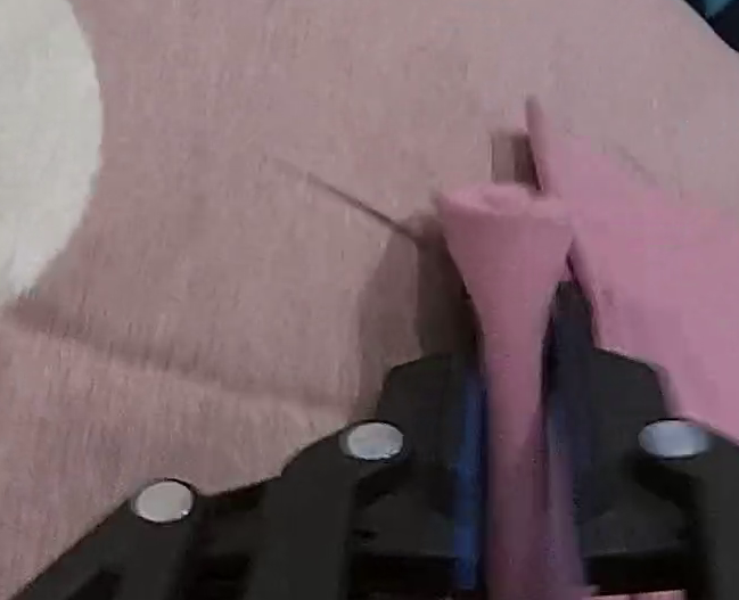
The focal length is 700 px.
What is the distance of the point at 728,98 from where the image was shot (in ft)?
0.818

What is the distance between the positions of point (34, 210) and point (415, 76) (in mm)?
87

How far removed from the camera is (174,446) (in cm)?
9.2

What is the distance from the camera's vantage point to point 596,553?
0.226 feet

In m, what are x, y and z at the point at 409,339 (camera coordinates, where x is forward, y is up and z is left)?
(0.120, -0.007, -0.007)

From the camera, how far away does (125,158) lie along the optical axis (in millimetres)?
101

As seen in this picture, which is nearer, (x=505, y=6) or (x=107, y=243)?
(x=107, y=243)

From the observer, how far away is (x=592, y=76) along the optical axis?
188 mm

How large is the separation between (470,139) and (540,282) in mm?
45

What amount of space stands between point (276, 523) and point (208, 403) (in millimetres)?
28

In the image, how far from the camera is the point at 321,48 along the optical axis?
0.131 meters

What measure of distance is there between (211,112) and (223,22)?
0.066 ft

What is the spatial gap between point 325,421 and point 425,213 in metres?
0.047

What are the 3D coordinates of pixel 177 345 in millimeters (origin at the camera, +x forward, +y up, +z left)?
(97, -7, 27)

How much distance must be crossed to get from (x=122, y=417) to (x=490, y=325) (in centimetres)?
6.0

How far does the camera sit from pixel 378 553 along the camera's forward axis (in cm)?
7.6

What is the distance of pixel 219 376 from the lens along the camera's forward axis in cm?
9.9

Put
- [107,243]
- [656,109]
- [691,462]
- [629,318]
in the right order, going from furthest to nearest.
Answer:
[656,109] > [629,318] > [107,243] > [691,462]

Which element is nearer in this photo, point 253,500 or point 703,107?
point 253,500

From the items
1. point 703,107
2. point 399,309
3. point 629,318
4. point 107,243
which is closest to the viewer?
point 107,243

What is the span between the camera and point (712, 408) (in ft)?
0.534

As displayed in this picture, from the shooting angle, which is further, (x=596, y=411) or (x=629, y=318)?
(x=629, y=318)

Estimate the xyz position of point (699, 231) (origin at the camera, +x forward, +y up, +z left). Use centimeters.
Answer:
(18.9, 1.8, -9.6)
